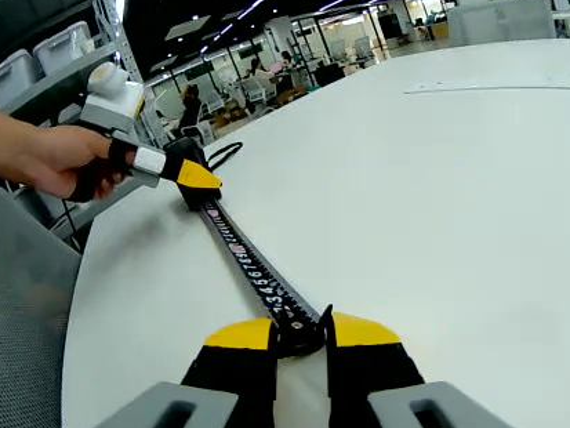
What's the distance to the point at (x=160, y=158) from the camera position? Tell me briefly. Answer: The depth of the point at (x=160, y=158) is 29.5 cm.
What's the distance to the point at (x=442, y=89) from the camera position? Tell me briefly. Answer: The depth of the point at (x=442, y=89) is 38.6 cm.
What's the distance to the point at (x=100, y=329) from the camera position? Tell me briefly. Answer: The depth of the point at (x=100, y=329) is 19.8 cm.
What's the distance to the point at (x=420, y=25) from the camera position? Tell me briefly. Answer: The depth of the point at (x=420, y=25) is 433.3 cm.
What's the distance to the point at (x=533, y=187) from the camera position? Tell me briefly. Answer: The depth of the point at (x=533, y=187) is 13.8 cm.
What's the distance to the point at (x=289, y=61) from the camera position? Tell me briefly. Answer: The depth of the point at (x=289, y=61) is 488.9 cm.
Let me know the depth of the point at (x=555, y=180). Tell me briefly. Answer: The z-distance from the camera to the point at (x=555, y=180) is 13.0 cm.
